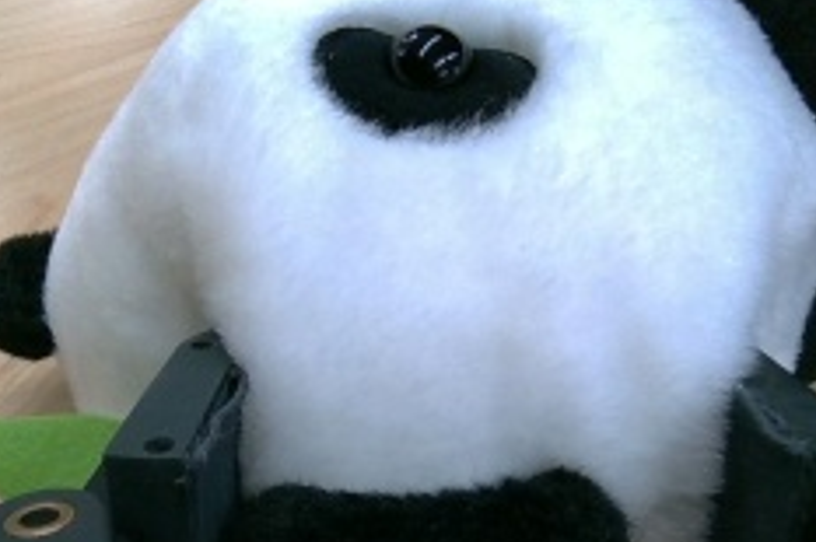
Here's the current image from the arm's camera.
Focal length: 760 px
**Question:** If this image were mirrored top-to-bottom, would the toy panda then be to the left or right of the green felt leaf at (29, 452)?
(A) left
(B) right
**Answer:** (B)

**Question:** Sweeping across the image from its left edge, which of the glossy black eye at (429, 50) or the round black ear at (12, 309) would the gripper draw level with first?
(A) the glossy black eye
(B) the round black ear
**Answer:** (B)

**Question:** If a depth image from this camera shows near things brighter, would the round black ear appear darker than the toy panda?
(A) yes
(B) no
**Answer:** (A)

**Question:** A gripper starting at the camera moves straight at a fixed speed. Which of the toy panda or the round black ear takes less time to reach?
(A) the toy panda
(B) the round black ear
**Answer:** (A)

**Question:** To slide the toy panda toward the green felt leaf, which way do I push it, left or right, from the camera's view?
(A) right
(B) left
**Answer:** (B)

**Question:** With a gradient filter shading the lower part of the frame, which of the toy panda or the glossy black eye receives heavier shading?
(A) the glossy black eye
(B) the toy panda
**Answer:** (B)

